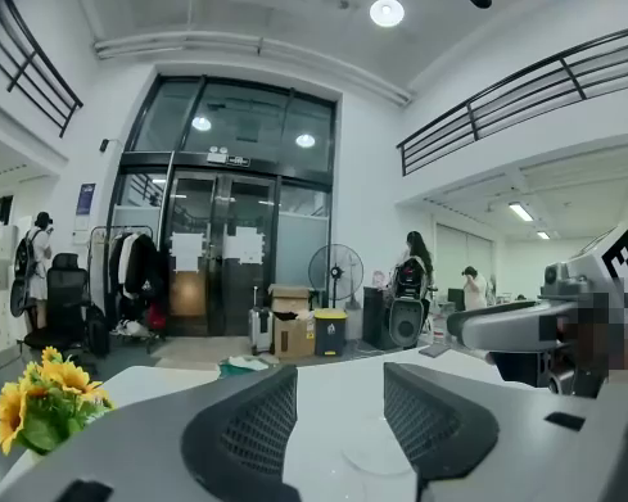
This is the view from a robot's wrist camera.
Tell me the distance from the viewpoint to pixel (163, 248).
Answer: Looks like 247.7 cm.
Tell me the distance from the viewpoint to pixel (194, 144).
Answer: Looks like 279.4 cm.
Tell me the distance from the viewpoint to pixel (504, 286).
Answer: Looks like 411.2 cm.
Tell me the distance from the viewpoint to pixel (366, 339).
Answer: Looks like 258.4 cm.
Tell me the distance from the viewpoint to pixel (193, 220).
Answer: Looks like 264.9 cm.
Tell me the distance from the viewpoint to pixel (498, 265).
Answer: Looks like 420.2 cm.
